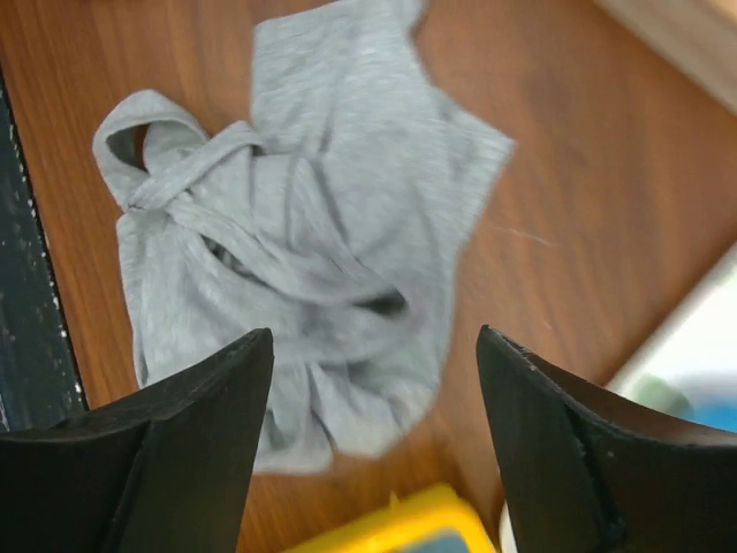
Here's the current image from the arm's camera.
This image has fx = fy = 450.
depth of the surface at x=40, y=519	5.3 centimetres
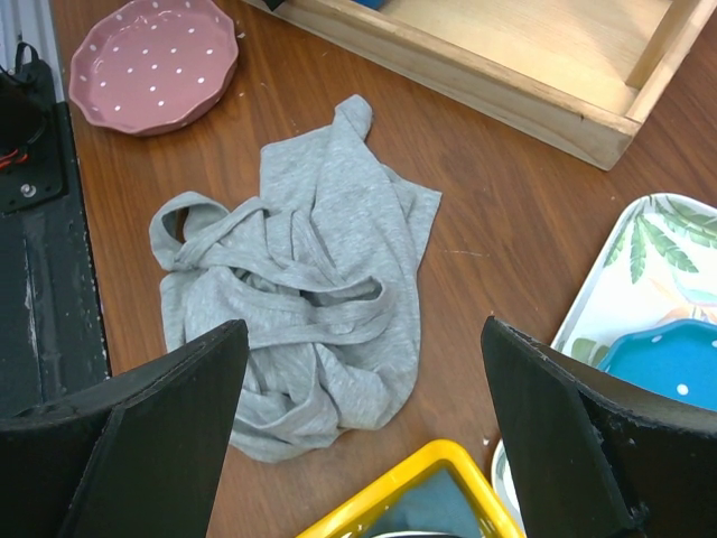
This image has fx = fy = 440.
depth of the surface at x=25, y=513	5.7 centimetres
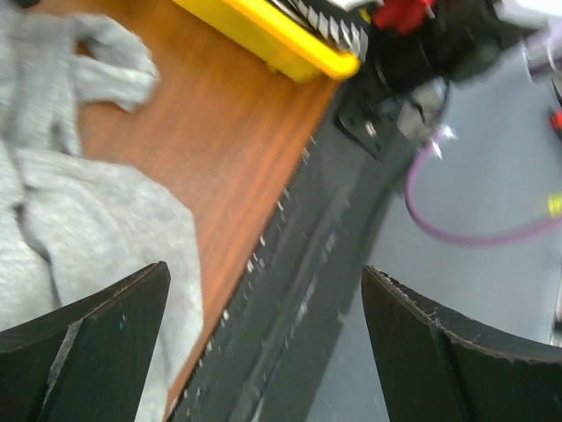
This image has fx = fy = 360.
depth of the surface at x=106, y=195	21.2 centimetres
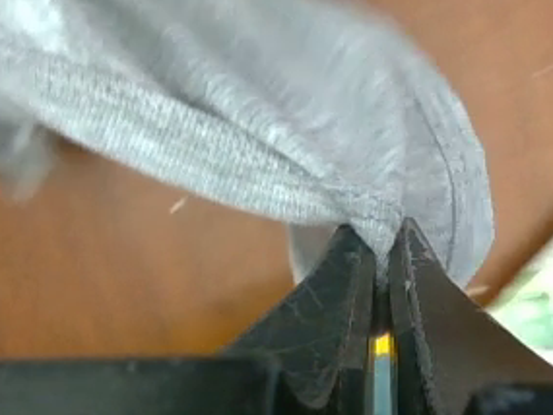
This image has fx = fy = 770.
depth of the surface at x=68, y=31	17.7 centimetres
